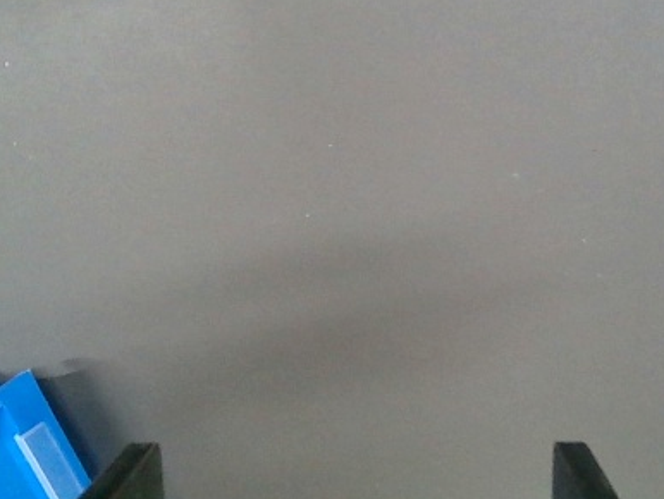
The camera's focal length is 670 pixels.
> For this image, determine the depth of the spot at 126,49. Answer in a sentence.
It's about 0.582 m away.
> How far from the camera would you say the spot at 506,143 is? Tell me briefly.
Around 0.563 m.
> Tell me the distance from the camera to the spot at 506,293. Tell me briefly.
Roughly 0.608 m from the viewpoint.
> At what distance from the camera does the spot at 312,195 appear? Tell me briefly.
Maybe 0.602 m.
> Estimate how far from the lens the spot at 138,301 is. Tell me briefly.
Around 0.662 m.
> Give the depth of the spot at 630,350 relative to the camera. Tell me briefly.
0.610 m, roughly.
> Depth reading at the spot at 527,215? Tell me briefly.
Somewhere near 0.582 m.
